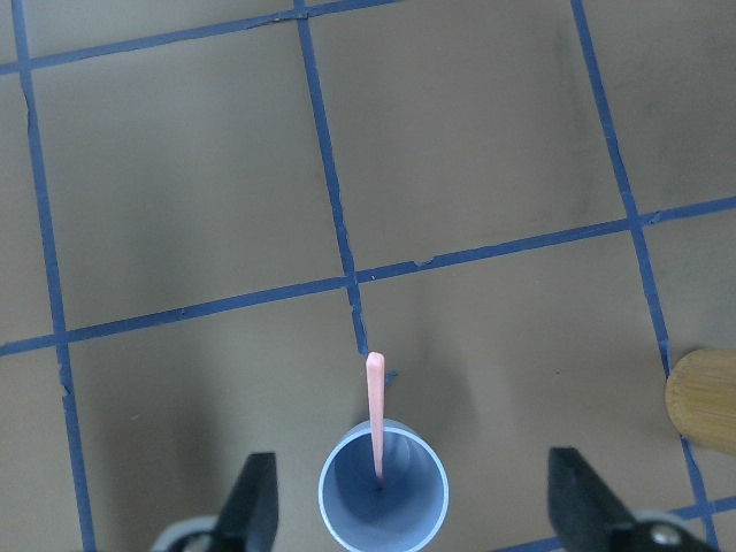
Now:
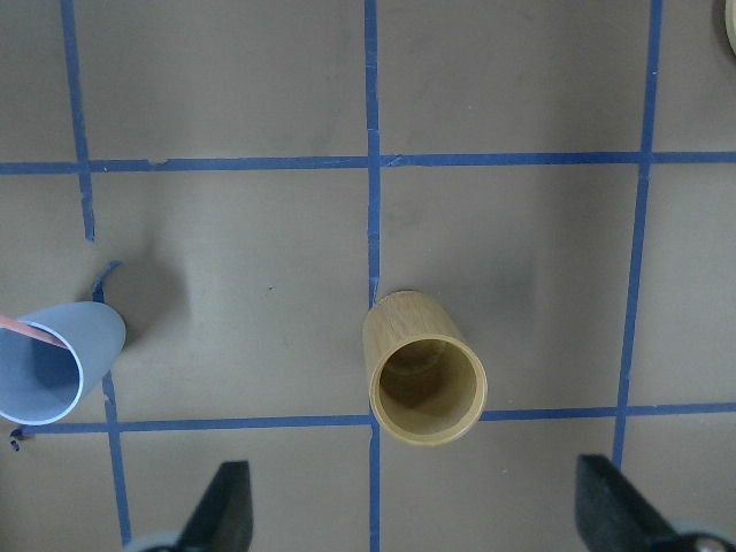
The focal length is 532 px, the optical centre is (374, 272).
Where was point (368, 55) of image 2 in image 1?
[606, 128]
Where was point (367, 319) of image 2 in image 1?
[669, 388]
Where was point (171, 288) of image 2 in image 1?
[453, 391]
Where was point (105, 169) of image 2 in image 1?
[372, 278]
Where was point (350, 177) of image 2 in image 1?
[614, 242]
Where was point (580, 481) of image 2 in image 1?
on the gripper
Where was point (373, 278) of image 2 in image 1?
[662, 342]
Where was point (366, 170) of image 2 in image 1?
[628, 232]
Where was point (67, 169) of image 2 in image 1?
[335, 284]
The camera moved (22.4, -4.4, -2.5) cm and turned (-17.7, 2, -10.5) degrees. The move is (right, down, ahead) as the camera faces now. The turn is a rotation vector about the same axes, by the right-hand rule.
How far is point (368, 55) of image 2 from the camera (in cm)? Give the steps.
Match in image 1: (606, 128)
Lens distortion: small
Without the rotation = (606, 128) rotated by (17.7, -2, 10.5) degrees = (654, -14)
Parallax in x = 654 − 368 = 286 px
Pixels from centre = 654 − 374 = 280 px
Depth = (focal length × move right − pixels from centre × move ahead) ÷ parallax = (532 × 22.4 − 280 × (-2.5)) ÷ 286 = (11916.8 − (-700)) ÷ 286 = 12616.8 ÷ 286 = 44.1 cm
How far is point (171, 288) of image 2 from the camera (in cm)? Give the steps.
Match in image 1: (453, 391)
Lens distortion: small
Without the rotation = (453, 391) rotated by (17.7, -2, 10.5) degrees = (425, 236)
Parallax in x = 425 − 171 = 254 px
Pixels from centre = 425 − 374 = 51 px
Depth = (focal length × move right − pixels from centre × move ahead) ÷ parallax = (532 × 22.4 − 51 × (-2.5)) ÷ 254 = (11916.8 − (-127.5)) ÷ 254 = 12044.3 ÷ 254 = 47.4 cm
